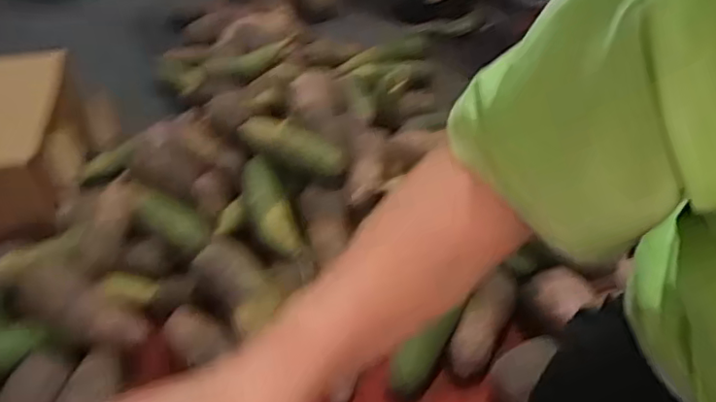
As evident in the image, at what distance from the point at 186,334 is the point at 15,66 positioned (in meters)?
0.670

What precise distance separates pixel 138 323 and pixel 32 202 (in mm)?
317

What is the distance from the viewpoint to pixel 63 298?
2.967 ft

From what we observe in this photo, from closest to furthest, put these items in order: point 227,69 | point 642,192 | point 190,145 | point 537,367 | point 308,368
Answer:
point 642,192 < point 308,368 < point 537,367 < point 190,145 < point 227,69

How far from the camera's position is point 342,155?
864 mm

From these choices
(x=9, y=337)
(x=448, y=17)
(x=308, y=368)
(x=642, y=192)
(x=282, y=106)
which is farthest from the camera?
(x=448, y=17)

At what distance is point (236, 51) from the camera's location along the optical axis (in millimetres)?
1419

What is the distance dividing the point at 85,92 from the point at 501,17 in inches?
36.20

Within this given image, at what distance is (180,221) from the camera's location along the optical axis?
2.883 ft

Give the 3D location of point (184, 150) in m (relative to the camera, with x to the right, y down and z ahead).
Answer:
(-0.266, -0.079, 0.930)

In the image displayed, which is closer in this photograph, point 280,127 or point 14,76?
point 280,127

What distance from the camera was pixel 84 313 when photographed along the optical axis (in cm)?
80.7

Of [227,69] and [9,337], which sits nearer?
[9,337]

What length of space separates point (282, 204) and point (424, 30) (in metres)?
0.712

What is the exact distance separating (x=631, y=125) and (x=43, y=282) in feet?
2.878

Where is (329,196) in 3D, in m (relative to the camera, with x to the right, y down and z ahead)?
(-0.039, -0.006, 0.843)

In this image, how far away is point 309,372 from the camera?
0.941ft

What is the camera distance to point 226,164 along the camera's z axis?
95.5cm

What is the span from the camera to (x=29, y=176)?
0.943 meters

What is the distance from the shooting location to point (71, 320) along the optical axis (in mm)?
821

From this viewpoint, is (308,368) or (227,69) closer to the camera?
(308,368)

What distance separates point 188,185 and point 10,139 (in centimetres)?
45.3

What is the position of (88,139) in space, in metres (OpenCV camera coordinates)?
(-0.551, -0.127, 1.249)
